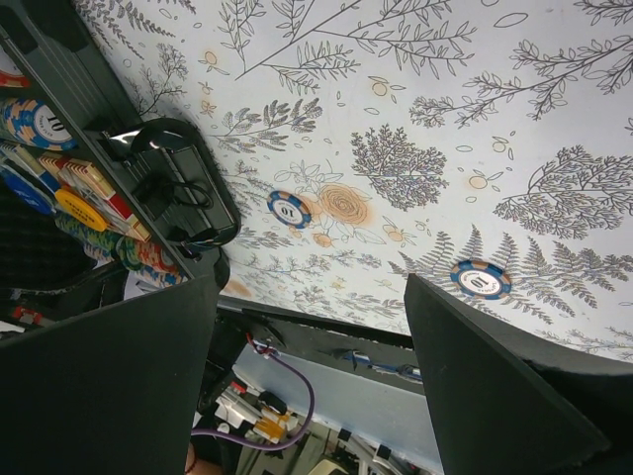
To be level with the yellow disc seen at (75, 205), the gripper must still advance 150 mm.
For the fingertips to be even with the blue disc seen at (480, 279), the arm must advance 63 mm.
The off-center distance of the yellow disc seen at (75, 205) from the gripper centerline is 199 mm to the left.
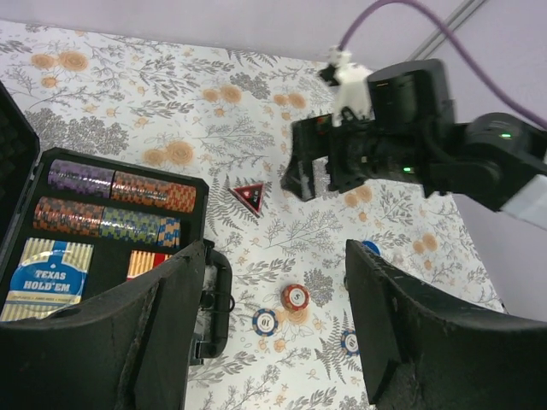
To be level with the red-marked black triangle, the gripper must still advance 294 mm.
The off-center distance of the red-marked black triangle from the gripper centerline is 44 mm to the left.
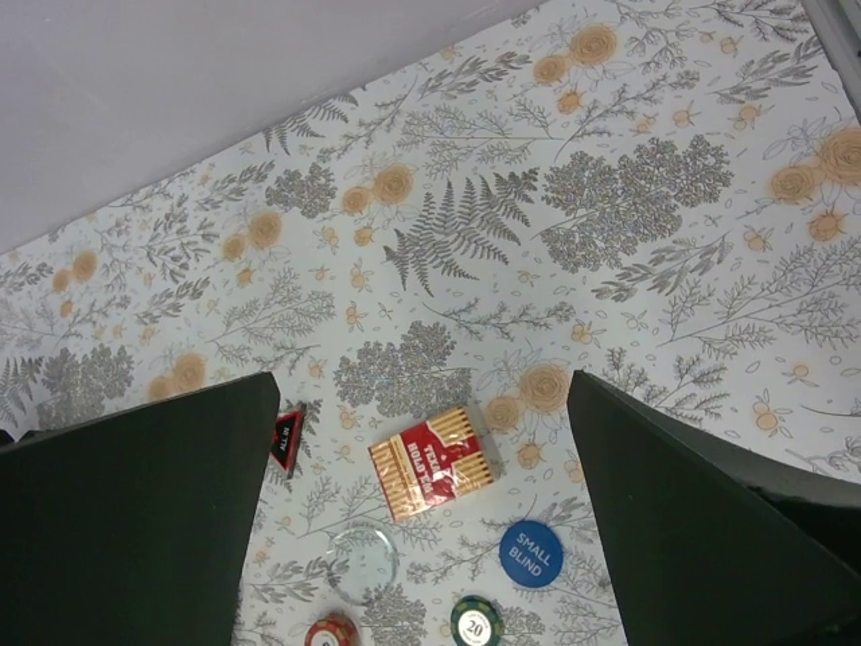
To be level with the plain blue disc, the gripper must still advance 41 mm.
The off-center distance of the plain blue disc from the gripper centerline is 82 mm to the right.
